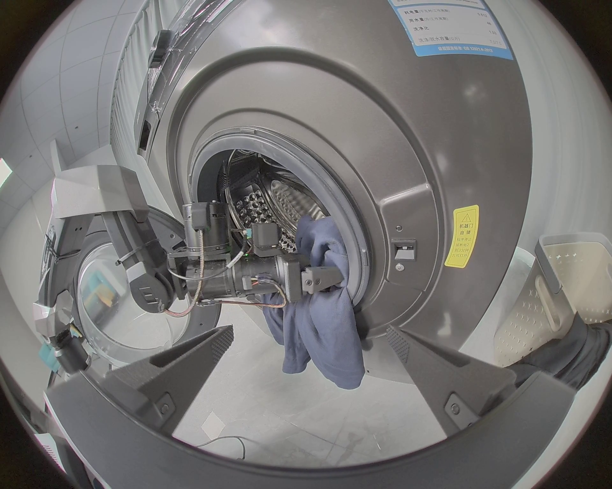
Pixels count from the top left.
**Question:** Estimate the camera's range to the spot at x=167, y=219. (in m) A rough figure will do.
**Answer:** 0.29

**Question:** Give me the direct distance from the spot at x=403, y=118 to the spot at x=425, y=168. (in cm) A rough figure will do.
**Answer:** 4

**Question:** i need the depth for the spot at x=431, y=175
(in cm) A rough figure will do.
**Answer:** 9

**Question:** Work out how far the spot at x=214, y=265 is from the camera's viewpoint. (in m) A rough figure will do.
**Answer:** 0.18

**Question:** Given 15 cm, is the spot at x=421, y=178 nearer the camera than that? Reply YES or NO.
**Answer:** YES

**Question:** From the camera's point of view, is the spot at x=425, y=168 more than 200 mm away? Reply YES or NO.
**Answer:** NO

